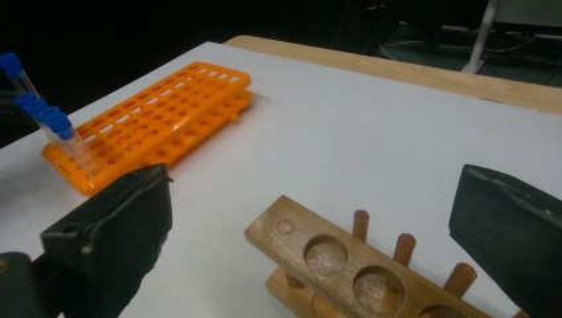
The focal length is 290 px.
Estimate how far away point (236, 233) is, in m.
0.267
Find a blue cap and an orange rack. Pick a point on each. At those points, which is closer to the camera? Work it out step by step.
Blue cap: at (58, 123), depth ≈ 24.2 cm
Orange rack: at (147, 131), depth ≈ 32.7 cm
Comparison: 24.2 < 32.7
Answer: blue cap
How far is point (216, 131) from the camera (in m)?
0.389
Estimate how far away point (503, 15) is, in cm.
135.4
